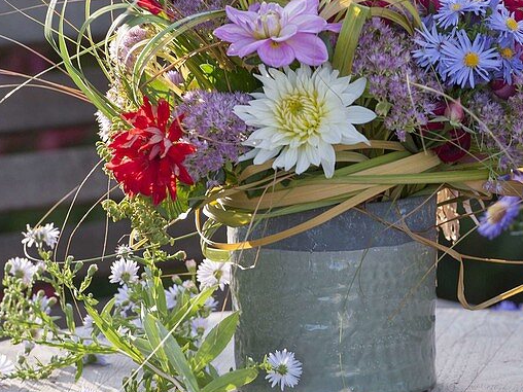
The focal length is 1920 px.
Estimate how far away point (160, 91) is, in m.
1.396
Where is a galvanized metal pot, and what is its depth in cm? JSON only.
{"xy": [341, 303], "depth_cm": 136.4}
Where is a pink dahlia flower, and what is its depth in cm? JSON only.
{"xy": [278, 32], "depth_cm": 129.3}
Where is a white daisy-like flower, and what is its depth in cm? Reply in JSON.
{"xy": [303, 117], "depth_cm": 129.5}
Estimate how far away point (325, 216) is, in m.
1.336
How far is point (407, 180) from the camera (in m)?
1.334
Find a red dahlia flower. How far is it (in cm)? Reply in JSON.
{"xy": [149, 153], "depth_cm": 128.4}
